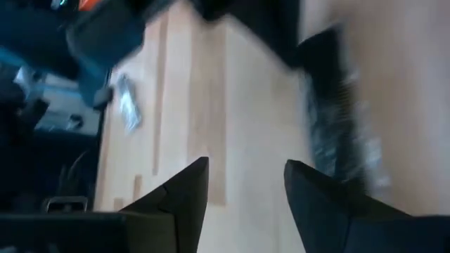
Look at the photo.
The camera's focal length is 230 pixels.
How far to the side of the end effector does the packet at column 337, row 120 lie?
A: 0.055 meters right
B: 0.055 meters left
A

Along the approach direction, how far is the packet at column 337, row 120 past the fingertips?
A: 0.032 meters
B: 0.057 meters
A

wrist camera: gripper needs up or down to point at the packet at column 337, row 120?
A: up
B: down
A

